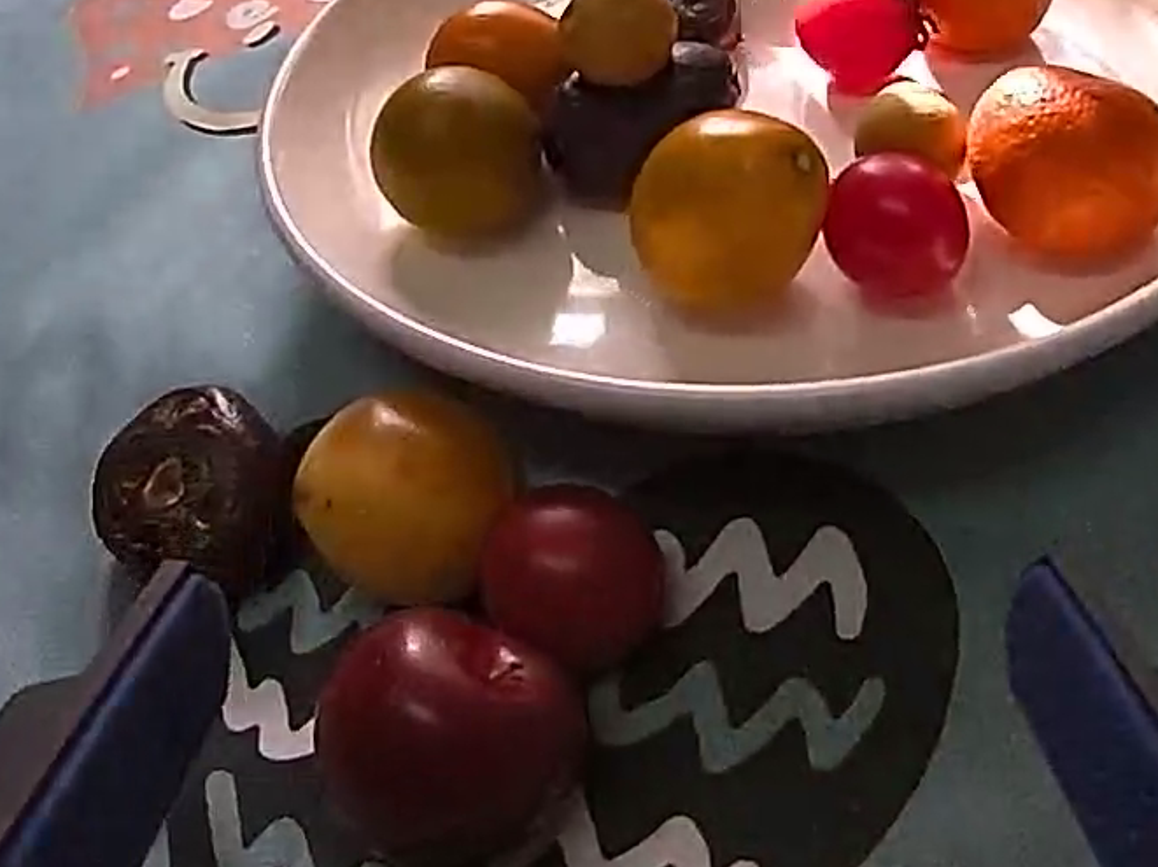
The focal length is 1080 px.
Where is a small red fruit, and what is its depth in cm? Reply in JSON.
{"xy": [571, 575], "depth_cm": 16.2}
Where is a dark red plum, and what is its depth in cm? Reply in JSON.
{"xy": [452, 736], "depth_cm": 13.7}
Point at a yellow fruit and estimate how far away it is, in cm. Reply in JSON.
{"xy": [403, 496], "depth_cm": 17.2}
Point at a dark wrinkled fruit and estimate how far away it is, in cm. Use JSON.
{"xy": [186, 477], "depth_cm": 19.1}
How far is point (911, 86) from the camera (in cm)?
22.4
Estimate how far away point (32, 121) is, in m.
0.33
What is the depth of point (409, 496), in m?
0.17
